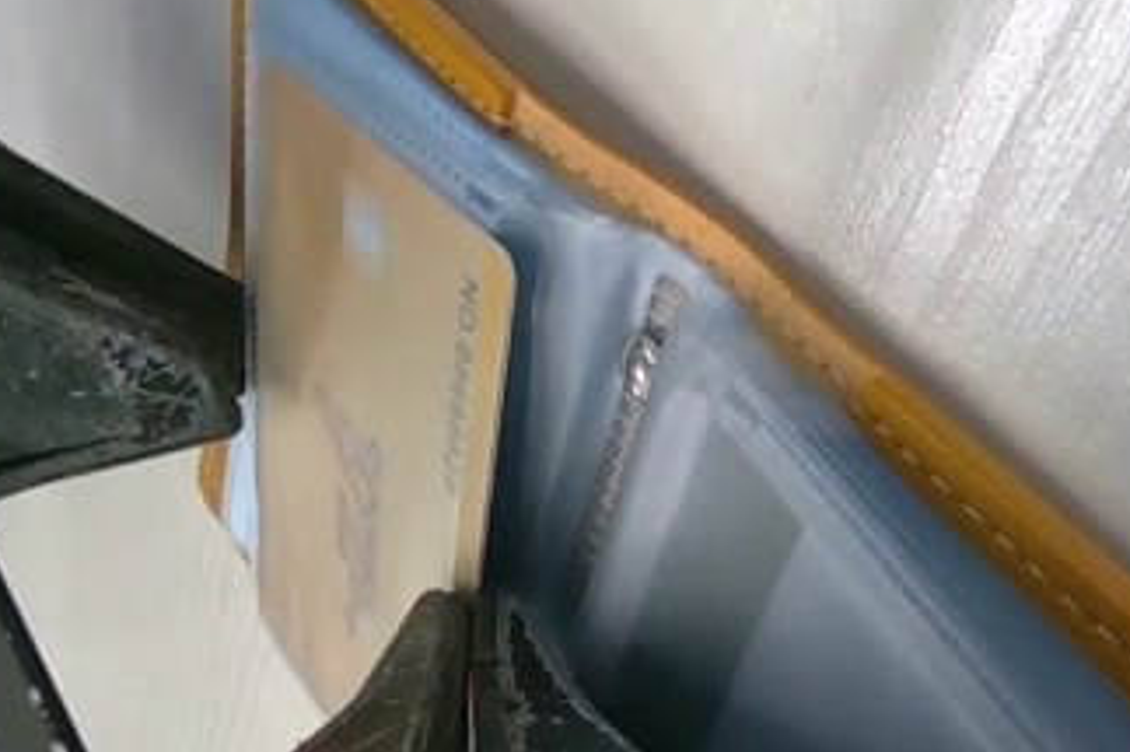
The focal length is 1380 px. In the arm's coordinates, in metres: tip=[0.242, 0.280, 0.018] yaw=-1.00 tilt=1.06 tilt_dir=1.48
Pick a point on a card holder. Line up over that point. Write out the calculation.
Card holder: pixel (795, 578)
Going straight down, the gripper lands at: (529, 601)
Gap right in the picture: about 0.047 m
Gap up in the picture: about 0.021 m
Picture right, in the arm's axes = (cos(yaw), sin(yaw)) = (cos(-1.00), sin(-1.00)) = (0.540, -0.841)
Picture up, in the arm's axes = (-sin(yaw), cos(yaw)) = (0.841, 0.540)
Move = gap right * picture right + gap up * picture up = 0.047 * (0.540, -0.841) + 0.021 * (0.841, 0.540) = (0.043, -0.028) m
Goal = tip + move = (0.242, 0.280) + (0.043, -0.028) = (0.285, 0.252) m
Distance to move = sqrt(0.043^2 + (-0.028)^2) = 0.051 m
Lined up to begin with (within 0.02 m)? 0.051 >= 0.02, so no
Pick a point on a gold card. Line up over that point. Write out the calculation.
Gold card: pixel (383, 295)
Going straight down, the gripper lands at: (529, 601)
Gap right in the picture: about -0.009 m
Gap up in the picture: about 0.034 m
Picture right, in the arm's axes = (cos(yaw), sin(yaw)) = (cos(-1.00), sin(-1.00)) = (0.540, -0.841)
Picture up, in the arm's axes = (-sin(yaw), cos(yaw)) = (0.841, 0.540)
Move = gap right * picture right + gap up * picture up = -0.009 * (0.540, -0.841) + 0.034 * (0.841, 0.540) = (0.024, 0.026) m
Goal = tip + move = (0.242, 0.280) + (0.024, 0.026) = (0.266, 0.306) m
Distance to move = sqrt(0.024^2 + 0.026^2) = 0.035 m
Lined up to begin with (within 0.02 m)? 0.035 >= 0.02, so no
